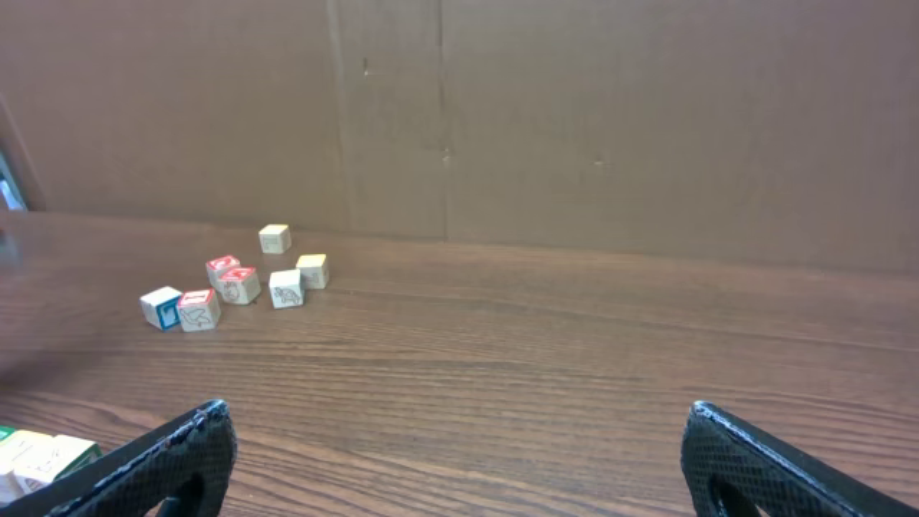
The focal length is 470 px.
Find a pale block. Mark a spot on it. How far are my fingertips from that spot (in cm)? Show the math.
Where the fingertips would meet: at (454, 427), depth: about 9.5 cm
Pale block: at (198, 306), depth: about 45.4 cm
Forward = object depth - fingertip depth = 45.4 - 9.5 = 35.9 cm
Right of the fingertips: about -25.1 cm
Down from the fingertips: about 1.4 cm
Distance = sqrt(forward^2 + right^2 + down^2) = sqrt(35.9^2 + (-25.1)^2 + 1.4^2) = 43.8 cm
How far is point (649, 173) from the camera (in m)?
0.553
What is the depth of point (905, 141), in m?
0.477
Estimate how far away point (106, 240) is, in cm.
68.7
